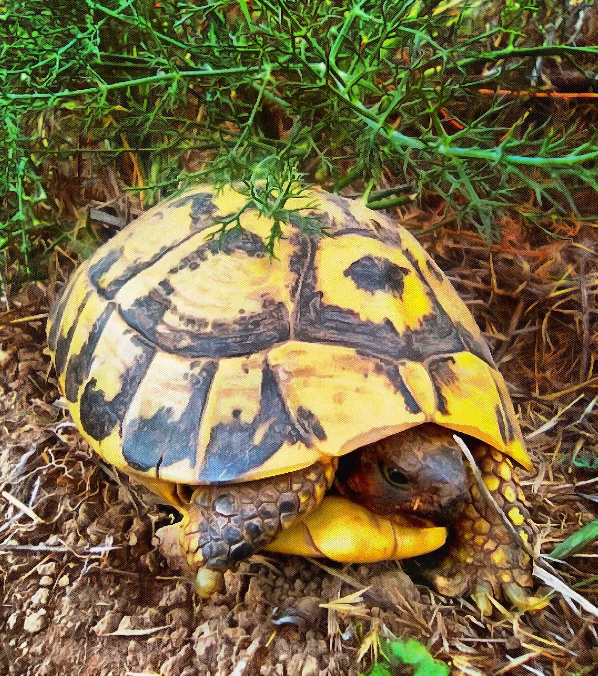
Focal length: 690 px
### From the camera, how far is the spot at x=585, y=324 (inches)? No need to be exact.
About 11 inches.

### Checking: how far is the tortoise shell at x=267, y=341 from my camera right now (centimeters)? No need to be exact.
About 19 centimeters.

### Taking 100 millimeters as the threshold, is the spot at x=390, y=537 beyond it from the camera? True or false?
True.

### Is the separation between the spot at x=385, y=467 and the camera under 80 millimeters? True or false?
False.

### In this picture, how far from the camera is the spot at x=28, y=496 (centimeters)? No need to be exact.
About 22 centimeters.

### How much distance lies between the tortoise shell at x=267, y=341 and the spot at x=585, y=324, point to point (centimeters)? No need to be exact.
About 15 centimeters.

